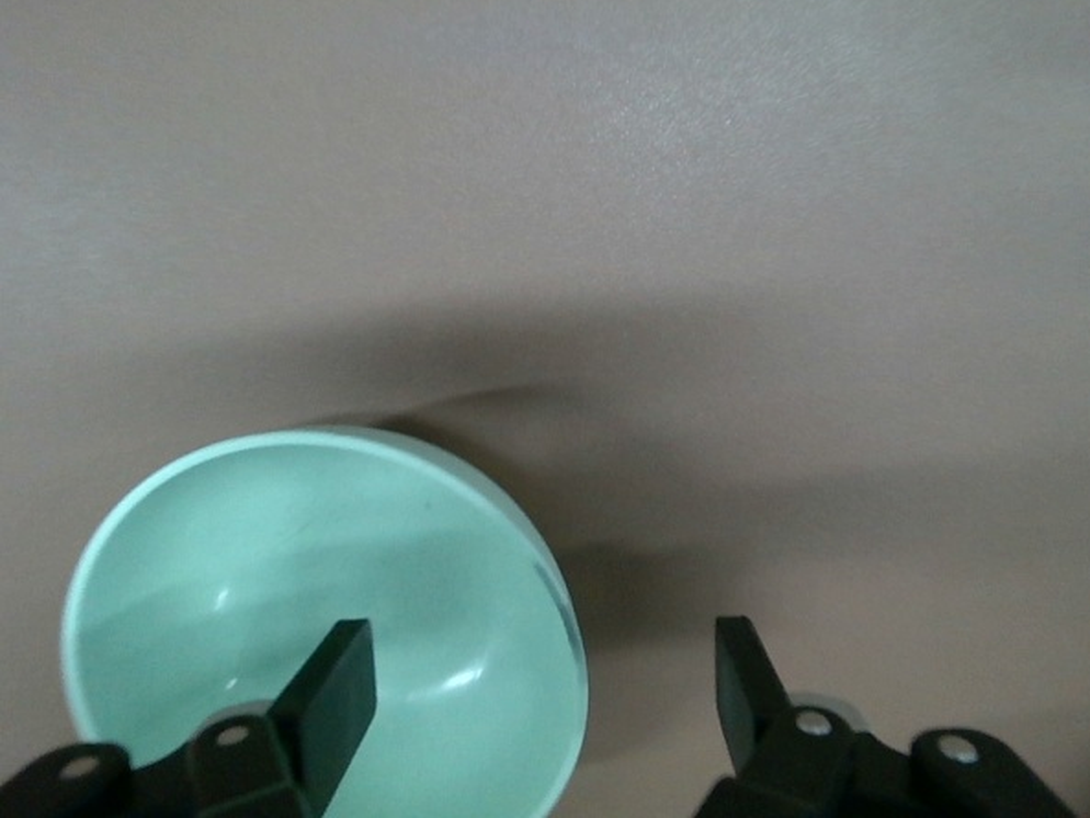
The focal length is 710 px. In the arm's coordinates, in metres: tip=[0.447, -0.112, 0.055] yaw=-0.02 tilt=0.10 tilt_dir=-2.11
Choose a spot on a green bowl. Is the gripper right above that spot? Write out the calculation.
Green bowl: pixel (214, 578)
Spot straight below the gripper: (554, 591)
Error right in the image ≈ -0.106 m
Error up in the image ≈ -0.009 m
Image right, in the arm's axes = (cos(yaw), sin(yaw)) = (cos(-0.02), sin(-0.02)) = (1.000, -0.020)
Image up, in the arm's axes = (-sin(yaw), cos(yaw)) = (0.020, 1.000)
Move = error right × image right + error up × image up = -0.106 × (1.000, -0.020) + (-0.009) × (0.020, 1.000) = (-0.106, -0.007) m
New position = tip + move = (0.447, -0.112) + (-0.106, -0.007) = (0.341, -0.119) m
Distance to move = √((-0.106)² + (-0.007)²) = 0.106 m
Lined up (within 0.02 m)? 0.106 ≥ 0.02, so no
